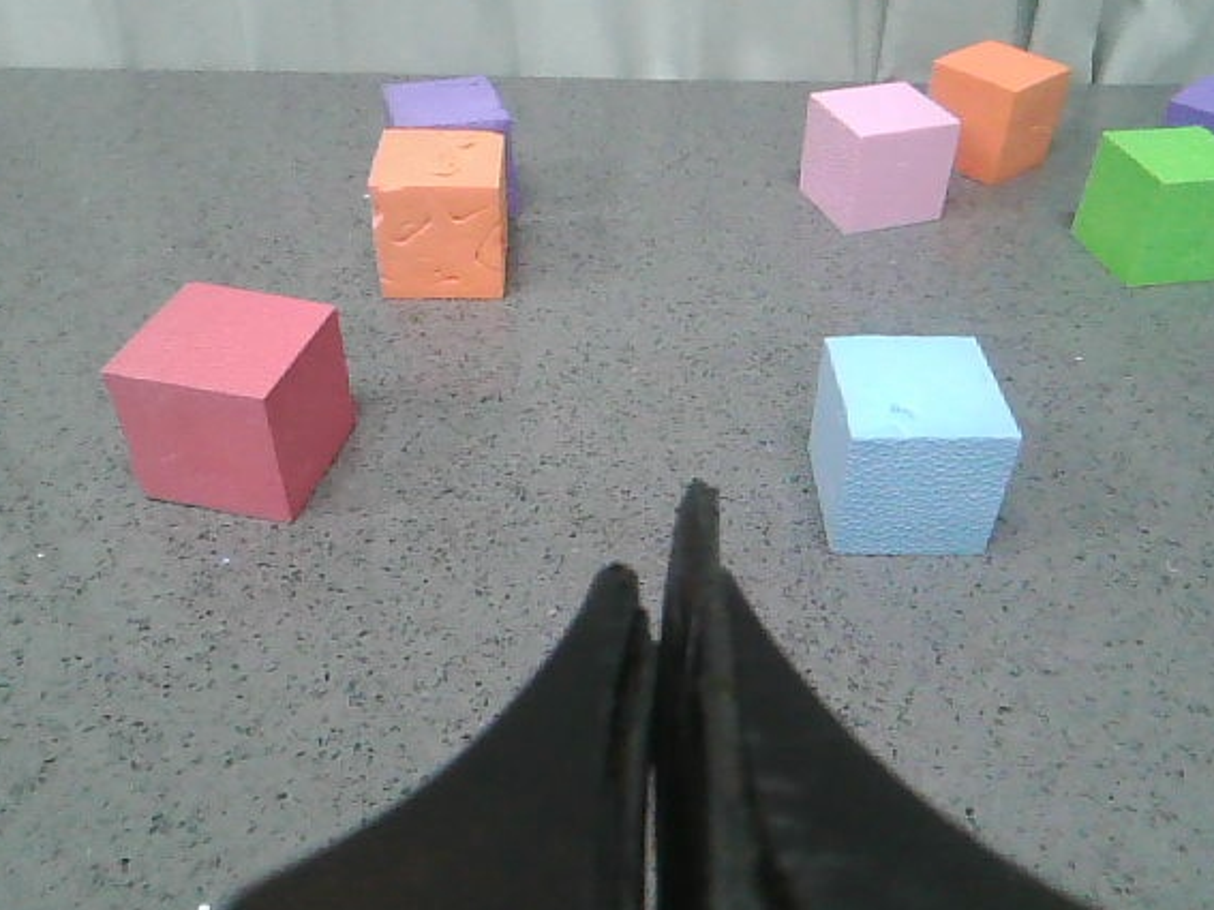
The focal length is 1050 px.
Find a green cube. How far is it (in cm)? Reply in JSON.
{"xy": [1172, 195], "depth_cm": 52.3}
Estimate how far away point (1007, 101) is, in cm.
60.6
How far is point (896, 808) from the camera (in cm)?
7.3
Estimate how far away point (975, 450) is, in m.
0.366
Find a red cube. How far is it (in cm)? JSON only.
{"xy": [230, 388], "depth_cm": 36.1}
